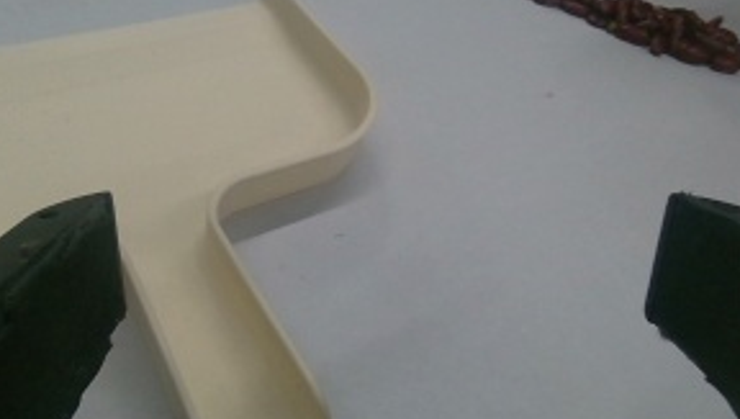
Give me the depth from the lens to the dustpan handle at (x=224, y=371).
Approximately 136 millimeters.
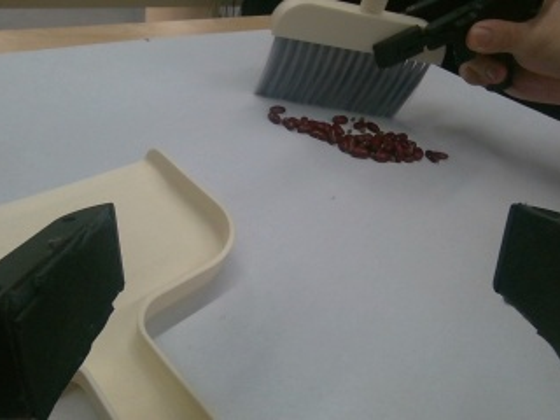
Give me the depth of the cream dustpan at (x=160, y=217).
Approximately 216 millimeters.
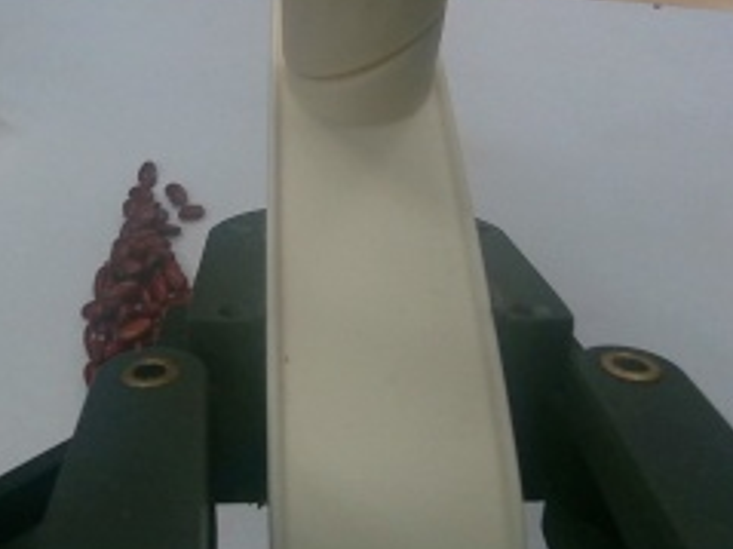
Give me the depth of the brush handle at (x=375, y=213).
Approximately 85 millimeters.
